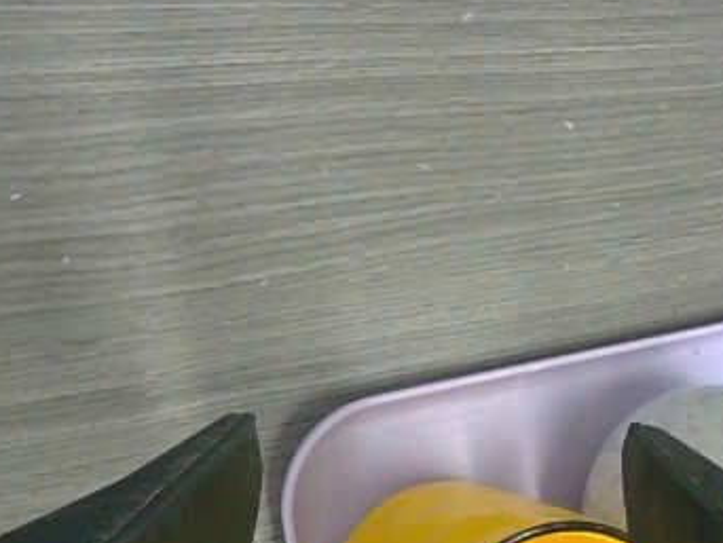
Tell me the distance from the viewpoint to the spot at pixel column 199, row 17. Measure in millimeters. Return JSON.
Answer: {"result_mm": 270}
How far away from the viewer does the spot at pixel column 533, row 100 sit? Measure in millimeters. Return JSON.
Answer: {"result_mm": 303}
I want to know how far the spot at pixel column 440, row 199 is from the camera. Measure in millimeters. Return JSON.
Answer: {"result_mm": 290}
Give the depth of the spot at pixel column 616, row 467 relative to the camera. Measure in millimeters. Return JSON.
Answer: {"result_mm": 263}
Checking: how far is the spot at pixel column 396, row 265 from my camera right now? Measure in millimeters. Return JSON.
Answer: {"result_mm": 283}
i need the depth for the spot at pixel column 187, row 165
Measure in millimeters. Return JSON.
Answer: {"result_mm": 265}
